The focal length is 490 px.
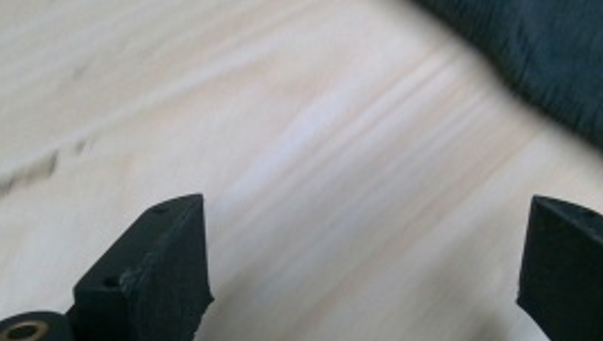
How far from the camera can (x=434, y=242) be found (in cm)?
11.8

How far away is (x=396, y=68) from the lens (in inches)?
5.69

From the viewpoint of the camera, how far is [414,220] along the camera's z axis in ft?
0.40

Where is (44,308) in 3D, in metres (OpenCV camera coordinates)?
(-0.058, 0.031, 0.111)

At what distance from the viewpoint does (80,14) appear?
6.12 inches

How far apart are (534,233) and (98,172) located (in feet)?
0.34

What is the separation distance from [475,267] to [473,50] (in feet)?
0.23

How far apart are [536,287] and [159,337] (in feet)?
0.22

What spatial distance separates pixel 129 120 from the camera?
0.446 ft

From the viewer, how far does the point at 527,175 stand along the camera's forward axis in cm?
12.7

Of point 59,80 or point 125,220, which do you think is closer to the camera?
point 125,220

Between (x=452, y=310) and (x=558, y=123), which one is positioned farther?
(x=558, y=123)

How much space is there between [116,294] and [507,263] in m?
0.09

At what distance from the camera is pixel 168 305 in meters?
0.07

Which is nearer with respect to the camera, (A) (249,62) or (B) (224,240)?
(B) (224,240)

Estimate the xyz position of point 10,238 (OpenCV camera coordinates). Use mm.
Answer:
(-70, 16, 120)

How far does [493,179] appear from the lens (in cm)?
12.6

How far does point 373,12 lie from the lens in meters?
0.16

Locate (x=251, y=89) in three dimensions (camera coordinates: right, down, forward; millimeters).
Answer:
(-14, -23, 141)

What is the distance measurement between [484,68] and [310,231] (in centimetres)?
7.3
